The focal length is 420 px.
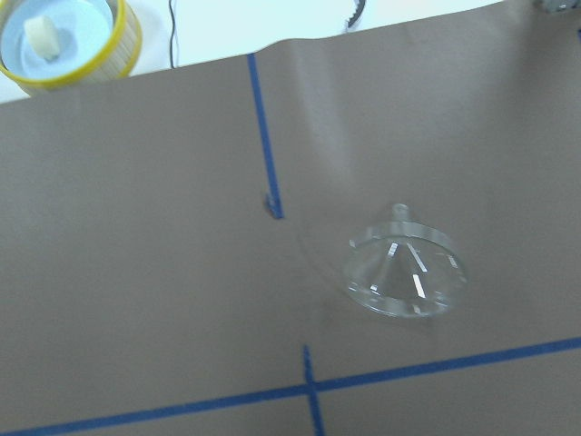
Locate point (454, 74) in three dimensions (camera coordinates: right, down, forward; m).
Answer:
(0.192, -0.171, 0.493)

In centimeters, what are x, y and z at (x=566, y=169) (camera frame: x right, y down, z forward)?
(29.4, -5.4, 44.7)

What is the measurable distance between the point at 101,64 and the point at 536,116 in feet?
1.726

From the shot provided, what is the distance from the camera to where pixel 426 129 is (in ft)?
1.575

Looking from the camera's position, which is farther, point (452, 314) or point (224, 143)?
point (224, 143)

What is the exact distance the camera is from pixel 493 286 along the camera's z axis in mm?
426

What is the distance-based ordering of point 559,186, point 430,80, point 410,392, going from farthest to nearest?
point 430,80 > point 559,186 > point 410,392

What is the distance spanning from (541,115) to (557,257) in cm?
15.9

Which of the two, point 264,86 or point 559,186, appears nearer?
point 559,186

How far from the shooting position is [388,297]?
1.428ft

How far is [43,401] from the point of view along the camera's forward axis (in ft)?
1.480

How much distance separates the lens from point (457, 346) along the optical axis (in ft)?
1.361

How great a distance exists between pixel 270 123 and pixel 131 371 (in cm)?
31.8

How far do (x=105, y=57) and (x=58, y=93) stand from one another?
8.1cm

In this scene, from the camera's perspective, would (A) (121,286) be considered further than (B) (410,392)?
Yes

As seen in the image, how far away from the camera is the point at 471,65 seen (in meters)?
0.493

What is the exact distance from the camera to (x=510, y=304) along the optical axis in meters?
0.419

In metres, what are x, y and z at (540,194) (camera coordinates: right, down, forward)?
(0.264, -0.026, 0.444)

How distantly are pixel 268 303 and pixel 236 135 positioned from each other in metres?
0.203

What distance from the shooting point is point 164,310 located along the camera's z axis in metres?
0.460

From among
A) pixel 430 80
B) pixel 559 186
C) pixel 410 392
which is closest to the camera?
pixel 410 392

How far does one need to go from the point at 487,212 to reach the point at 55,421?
506 mm

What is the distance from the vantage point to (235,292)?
17.81 inches
